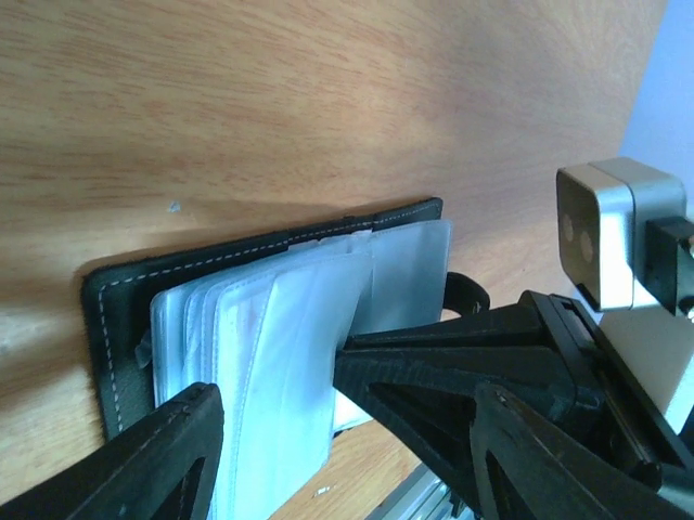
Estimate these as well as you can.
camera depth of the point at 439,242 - 18.9 cm.
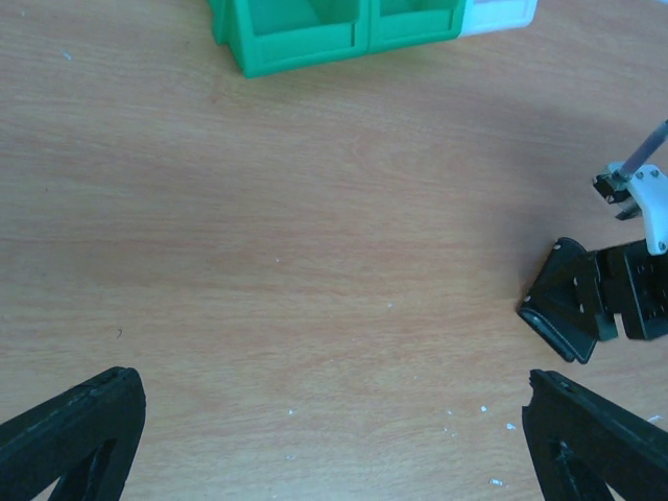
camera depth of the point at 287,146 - 34.8 cm.
